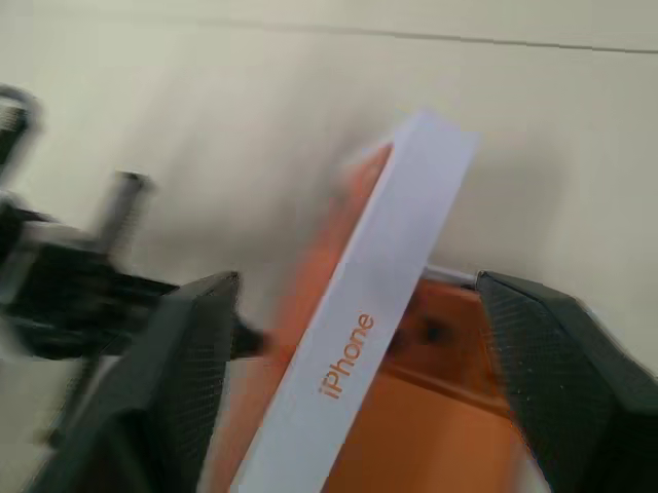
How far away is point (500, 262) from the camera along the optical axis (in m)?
0.201

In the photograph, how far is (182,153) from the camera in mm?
312

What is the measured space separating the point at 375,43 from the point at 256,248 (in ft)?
0.528

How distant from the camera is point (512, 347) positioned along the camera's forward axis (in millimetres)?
85

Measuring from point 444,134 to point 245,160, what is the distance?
0.611ft

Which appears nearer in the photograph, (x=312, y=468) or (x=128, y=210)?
(x=312, y=468)

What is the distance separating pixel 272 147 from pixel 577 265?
0.197m

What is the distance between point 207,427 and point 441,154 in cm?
10.2

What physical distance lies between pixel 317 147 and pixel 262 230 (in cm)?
6.6

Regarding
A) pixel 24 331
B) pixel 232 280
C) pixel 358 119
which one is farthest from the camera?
pixel 358 119

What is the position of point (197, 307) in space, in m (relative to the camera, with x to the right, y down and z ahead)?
(-0.023, 0.011, 0.075)

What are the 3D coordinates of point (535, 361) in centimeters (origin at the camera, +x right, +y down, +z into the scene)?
(4.0, 2.2, 7.6)

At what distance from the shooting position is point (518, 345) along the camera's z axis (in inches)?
3.25

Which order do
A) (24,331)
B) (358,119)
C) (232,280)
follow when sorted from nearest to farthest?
(232,280) < (24,331) < (358,119)

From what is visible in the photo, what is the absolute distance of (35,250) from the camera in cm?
14.9

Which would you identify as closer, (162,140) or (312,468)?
(312,468)

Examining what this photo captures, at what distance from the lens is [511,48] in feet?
0.773

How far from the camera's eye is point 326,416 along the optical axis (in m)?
0.120

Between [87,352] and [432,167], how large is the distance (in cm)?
15.6

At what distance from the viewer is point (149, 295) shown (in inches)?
6.95

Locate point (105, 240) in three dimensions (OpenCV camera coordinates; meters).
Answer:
(-0.091, -0.002, 0.168)

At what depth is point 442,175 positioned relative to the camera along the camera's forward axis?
12.9 centimetres

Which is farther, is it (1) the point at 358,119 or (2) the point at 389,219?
(1) the point at 358,119
